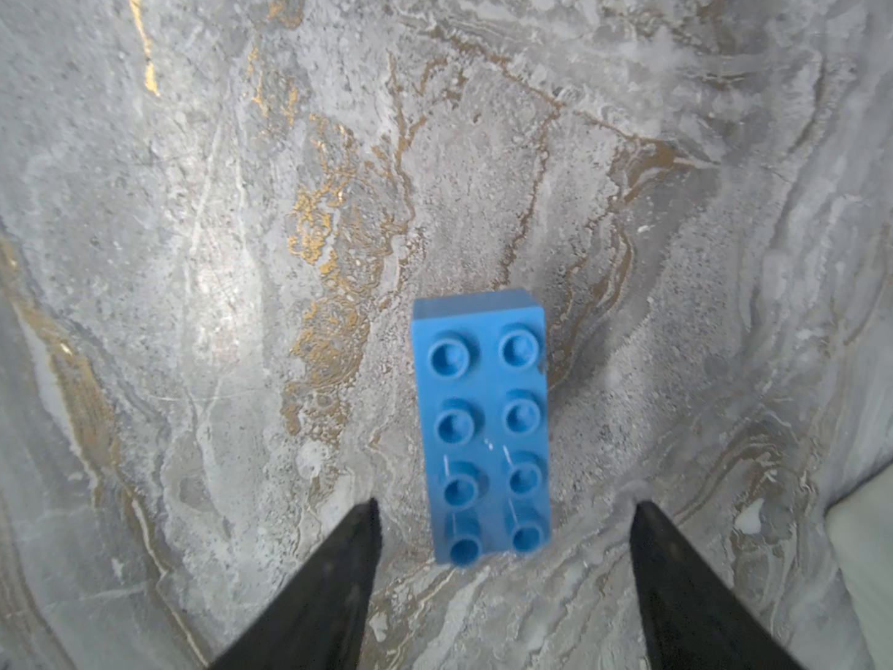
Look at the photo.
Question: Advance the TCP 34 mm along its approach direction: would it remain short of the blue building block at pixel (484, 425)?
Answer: nope

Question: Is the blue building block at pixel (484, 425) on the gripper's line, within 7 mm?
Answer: nope

